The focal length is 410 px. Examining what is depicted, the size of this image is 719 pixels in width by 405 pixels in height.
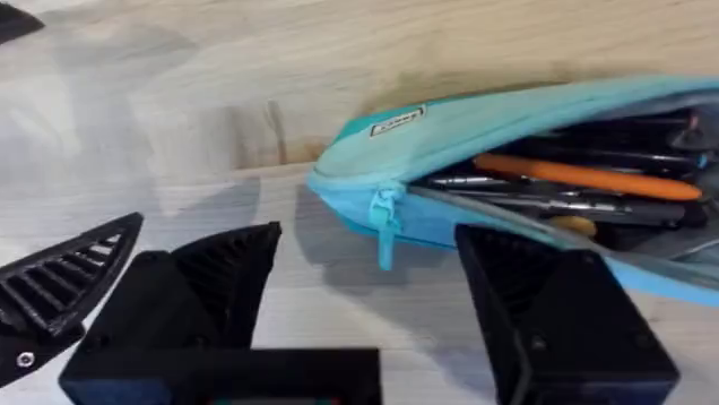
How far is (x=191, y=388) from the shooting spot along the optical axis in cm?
10.1

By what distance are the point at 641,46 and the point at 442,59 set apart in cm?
11.4

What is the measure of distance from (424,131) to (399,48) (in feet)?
0.27

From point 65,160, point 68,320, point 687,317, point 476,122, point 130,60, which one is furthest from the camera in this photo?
point 65,160

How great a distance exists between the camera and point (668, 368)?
0.10 meters

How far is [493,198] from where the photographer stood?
231mm

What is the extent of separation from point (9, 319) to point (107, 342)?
0.08 meters

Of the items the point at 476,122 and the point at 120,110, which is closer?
the point at 476,122

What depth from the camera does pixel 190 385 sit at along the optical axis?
10.1 centimetres

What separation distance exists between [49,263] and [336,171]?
0.13 metres

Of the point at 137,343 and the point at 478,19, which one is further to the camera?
the point at 478,19

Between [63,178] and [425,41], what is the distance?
1.005ft

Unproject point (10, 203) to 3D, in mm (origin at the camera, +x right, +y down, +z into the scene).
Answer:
(-298, 0, 356)

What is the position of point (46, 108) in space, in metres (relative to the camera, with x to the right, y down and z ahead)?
(-0.253, -0.077, 0.335)

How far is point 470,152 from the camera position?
197mm

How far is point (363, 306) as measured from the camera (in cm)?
29.9

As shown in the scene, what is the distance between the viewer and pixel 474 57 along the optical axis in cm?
25.9

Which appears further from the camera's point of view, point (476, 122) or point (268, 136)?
point (268, 136)

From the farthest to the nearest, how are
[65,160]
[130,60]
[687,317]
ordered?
[65,160] → [130,60] → [687,317]

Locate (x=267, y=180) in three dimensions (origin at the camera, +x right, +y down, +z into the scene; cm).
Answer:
(-6.7, -1.6, 30.1)

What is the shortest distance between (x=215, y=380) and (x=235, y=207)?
0.721 ft

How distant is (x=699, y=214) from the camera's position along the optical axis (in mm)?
213

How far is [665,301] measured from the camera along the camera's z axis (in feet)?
0.84
